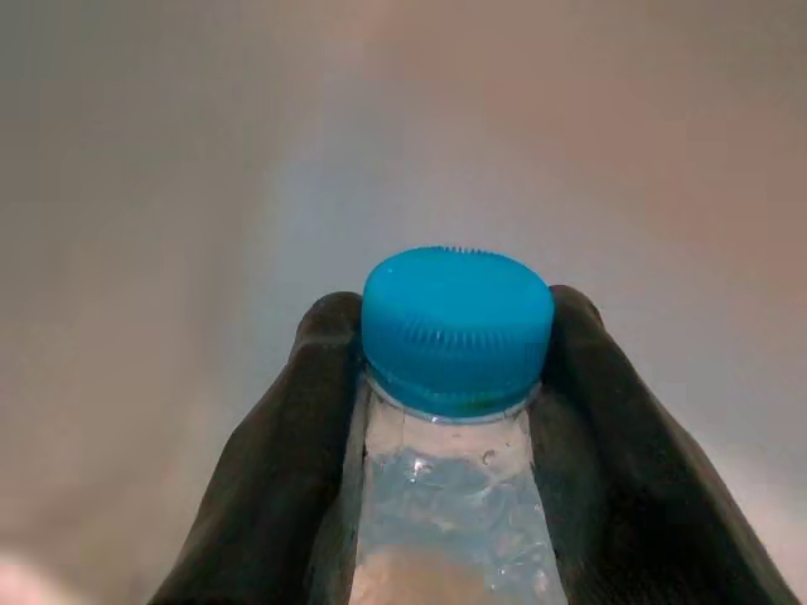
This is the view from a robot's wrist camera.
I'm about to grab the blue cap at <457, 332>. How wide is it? 1.1 inches
